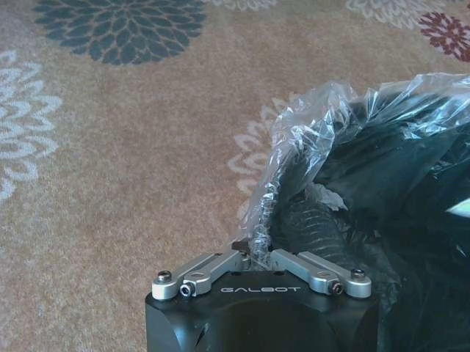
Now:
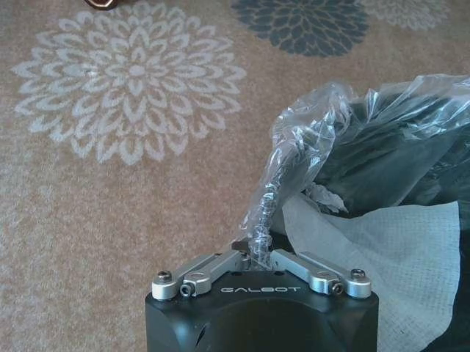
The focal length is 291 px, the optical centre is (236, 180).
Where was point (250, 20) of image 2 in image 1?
[62, 35]
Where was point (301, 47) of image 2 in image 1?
[129, 54]
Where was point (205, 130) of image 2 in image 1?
[10, 186]
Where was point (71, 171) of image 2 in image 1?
out of view
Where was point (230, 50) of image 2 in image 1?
[39, 77]
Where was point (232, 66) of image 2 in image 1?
[42, 96]
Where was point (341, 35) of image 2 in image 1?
[175, 31]
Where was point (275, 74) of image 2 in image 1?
[98, 94]
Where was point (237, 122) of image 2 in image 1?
[54, 166]
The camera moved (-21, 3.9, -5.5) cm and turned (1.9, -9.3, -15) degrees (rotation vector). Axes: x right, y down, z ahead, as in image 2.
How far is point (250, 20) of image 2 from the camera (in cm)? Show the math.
Match in image 1: (62, 35)
Lens distortion: small
With the camera's turn undone = (62, 35) rotated by (-1.9, 9.3, 15) degrees = (160, 25)
Parallax in x = 160 - 250 = -90 px
Pixels from centre = 160 - 236 = -76 px
Depth = (focal length * move right - pixels from centre * move ahead) / parallax = (291 * (-21) - (-76) * (-5.5)) / (-90) = (-6111 - 418) / (-90) = -6529 / (-90) = 72.5 cm
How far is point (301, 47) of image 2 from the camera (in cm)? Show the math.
Match in image 1: (129, 54)
Lens distortion: small
With the camera's turn undone = (129, 54) rotated by (-1.9, 9.3, 15) degrees = (213, 53)
Parallax in x = 213 - 301 = -88 px
Pixels from centre = 213 - 236 = -23 px
Depth = (focal length * move right - pixels from centre * move ahead) / parallax = (291 * (-21) - (-23) * (-5.5)) / (-88) = (-6111 - 126.5) / (-88) = -6237.5 / (-88) = 70.9 cm
